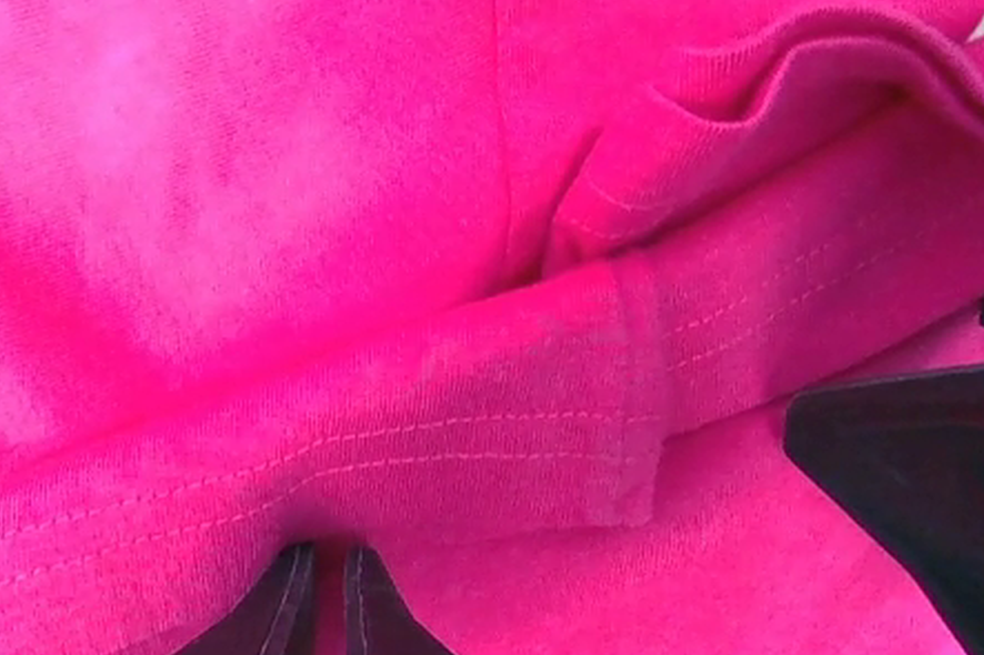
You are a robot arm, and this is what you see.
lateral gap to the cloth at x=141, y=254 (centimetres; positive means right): -2.7
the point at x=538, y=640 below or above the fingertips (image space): below
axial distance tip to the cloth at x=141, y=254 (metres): 0.025
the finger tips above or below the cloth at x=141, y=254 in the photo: below
